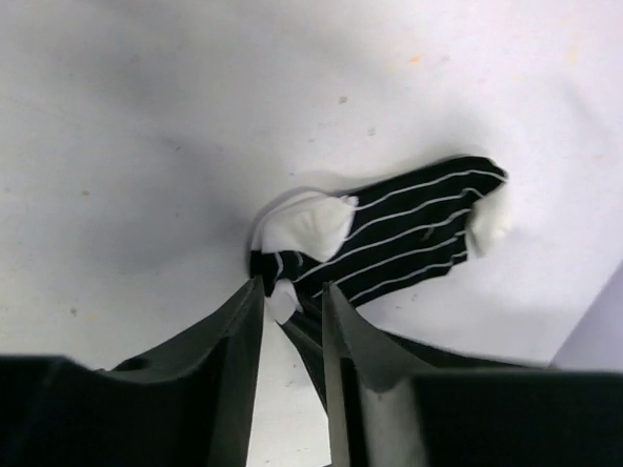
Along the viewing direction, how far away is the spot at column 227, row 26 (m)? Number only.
0.14

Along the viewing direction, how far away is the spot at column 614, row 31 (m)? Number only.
0.28

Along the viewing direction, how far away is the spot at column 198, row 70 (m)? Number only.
0.15

